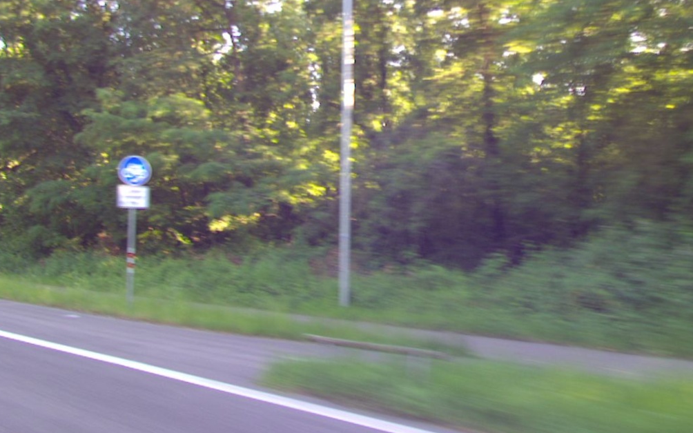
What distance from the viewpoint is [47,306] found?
631 inches

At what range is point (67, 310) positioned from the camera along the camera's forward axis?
15.4m

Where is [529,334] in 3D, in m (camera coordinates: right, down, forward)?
(3.26, 2.03, 12.09)

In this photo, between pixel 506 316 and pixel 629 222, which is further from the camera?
pixel 629 222

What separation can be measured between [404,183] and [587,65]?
7.33 metres

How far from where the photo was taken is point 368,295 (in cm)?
1568

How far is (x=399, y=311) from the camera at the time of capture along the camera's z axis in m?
14.7

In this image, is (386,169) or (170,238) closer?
(386,169)

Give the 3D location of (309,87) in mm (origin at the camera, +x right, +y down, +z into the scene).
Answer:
(-1143, -4001, 22002)

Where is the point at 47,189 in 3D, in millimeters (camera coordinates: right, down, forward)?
(-11639, -1014, 27255)

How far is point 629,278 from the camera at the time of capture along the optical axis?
12.4m

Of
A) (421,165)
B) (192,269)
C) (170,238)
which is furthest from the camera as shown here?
(170,238)

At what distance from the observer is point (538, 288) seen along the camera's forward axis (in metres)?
13.7

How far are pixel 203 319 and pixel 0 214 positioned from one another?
29118 mm

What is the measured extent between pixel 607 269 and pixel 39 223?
25275mm

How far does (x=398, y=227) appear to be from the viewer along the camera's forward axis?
18.8 m

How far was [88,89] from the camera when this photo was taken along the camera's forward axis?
27578 millimetres

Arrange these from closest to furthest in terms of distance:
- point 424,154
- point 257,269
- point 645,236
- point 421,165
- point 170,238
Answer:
point 645,236
point 421,165
point 424,154
point 257,269
point 170,238

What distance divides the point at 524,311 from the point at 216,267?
36.3 ft

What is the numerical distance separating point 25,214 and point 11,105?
4.63m

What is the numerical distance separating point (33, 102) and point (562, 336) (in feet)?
78.3

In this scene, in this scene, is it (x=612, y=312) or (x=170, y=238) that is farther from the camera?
(x=170, y=238)

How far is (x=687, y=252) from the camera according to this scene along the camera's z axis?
11.8m
